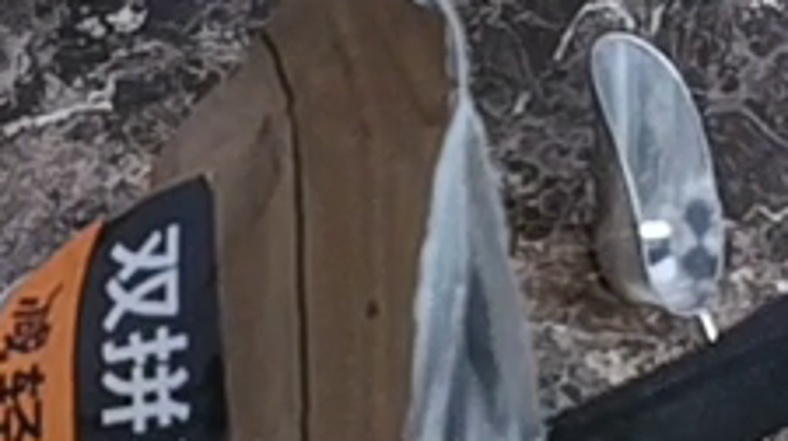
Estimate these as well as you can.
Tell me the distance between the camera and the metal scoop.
46.4 cm
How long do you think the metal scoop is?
10.4 cm
